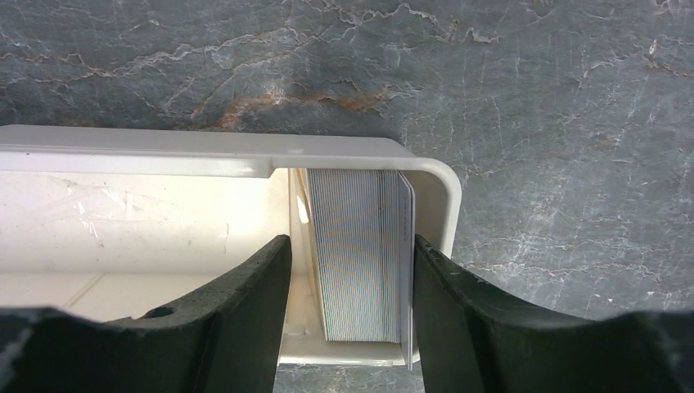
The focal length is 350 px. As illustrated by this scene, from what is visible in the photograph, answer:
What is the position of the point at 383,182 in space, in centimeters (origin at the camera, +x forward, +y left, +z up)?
(13.1, -1.1, 0.5)

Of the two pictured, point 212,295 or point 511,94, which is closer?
point 212,295

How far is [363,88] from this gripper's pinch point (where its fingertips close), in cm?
7.7

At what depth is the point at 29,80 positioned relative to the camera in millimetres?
166

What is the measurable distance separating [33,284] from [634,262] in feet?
1.142

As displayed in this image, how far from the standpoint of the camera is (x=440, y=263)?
0.107m

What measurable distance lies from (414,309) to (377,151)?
0.062m

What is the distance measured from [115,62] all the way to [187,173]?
3.58 inches

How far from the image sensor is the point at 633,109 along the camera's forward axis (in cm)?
18.3

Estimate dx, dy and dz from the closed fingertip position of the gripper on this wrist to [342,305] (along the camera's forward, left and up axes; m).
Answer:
(0.003, 0.002, -0.028)

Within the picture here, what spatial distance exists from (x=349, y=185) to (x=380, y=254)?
3.2cm

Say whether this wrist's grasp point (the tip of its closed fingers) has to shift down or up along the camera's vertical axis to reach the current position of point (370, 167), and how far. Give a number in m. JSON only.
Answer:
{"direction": "up", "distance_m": 0.029}

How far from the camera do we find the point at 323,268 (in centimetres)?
14.6

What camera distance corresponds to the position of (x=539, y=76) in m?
0.175

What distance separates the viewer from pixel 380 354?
0.159 m

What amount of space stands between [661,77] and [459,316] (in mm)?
188

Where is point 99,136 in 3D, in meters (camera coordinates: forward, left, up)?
(0.149, 0.107, 0.026)

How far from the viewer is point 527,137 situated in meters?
0.186

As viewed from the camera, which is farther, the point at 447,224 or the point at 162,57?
the point at 162,57

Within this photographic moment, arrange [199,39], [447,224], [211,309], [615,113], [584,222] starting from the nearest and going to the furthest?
[211,309], [447,224], [199,39], [615,113], [584,222]

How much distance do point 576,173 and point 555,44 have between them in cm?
7.1

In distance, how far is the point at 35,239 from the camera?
0.623ft

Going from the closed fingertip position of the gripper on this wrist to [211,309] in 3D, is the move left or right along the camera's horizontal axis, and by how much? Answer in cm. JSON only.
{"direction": "left", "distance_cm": 2.8}

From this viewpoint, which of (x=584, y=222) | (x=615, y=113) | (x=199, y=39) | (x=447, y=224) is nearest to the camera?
(x=447, y=224)

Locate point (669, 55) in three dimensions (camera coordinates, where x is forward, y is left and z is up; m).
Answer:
(0.173, -0.156, 0.070)

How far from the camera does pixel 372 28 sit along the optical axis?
0.537 ft

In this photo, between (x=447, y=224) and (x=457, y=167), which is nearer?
(x=447, y=224)
